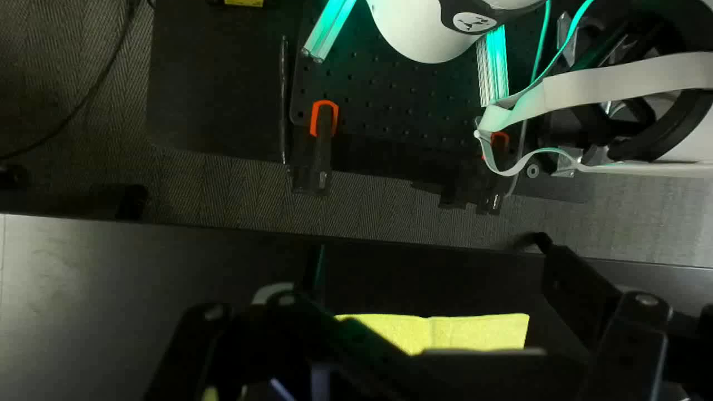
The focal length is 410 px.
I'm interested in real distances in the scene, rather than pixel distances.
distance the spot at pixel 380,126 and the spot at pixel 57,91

1.122 m

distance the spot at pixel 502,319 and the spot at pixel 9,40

1.429 m

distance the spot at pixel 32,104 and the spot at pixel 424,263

1.202 m

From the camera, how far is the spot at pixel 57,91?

1.166 m

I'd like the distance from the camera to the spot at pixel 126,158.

1.237 m

